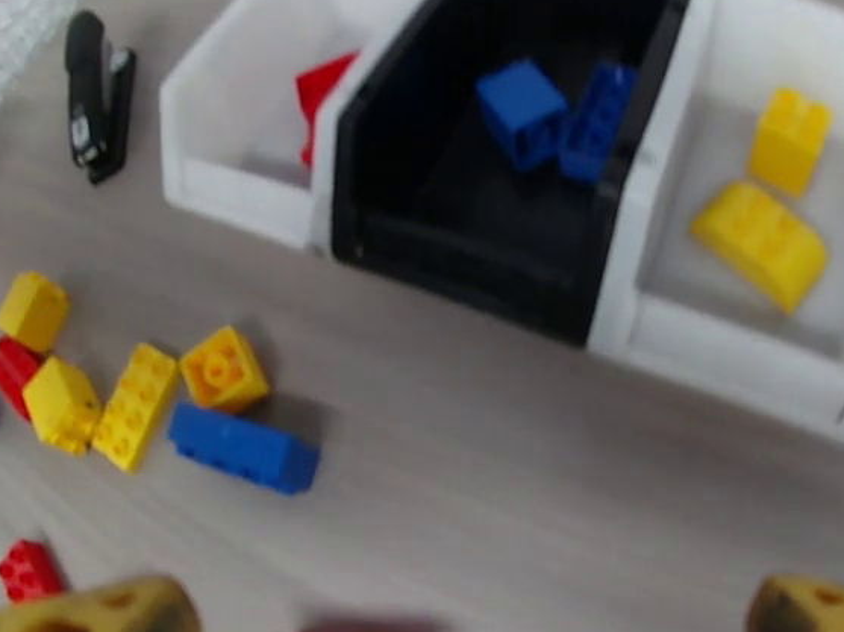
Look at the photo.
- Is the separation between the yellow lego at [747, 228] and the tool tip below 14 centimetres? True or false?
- False
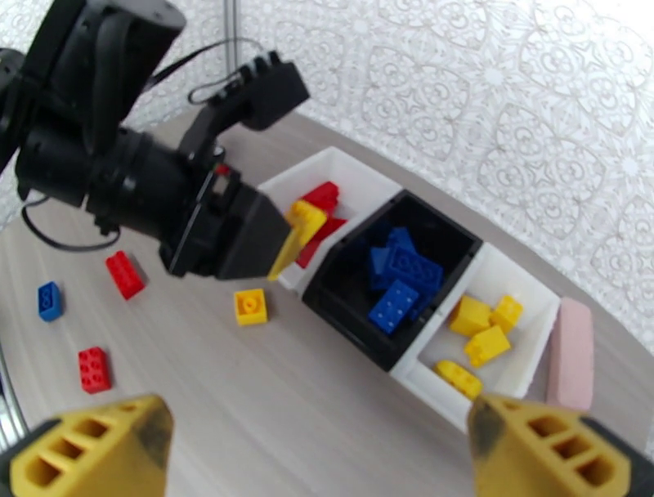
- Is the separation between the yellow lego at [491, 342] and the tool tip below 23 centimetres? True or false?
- False
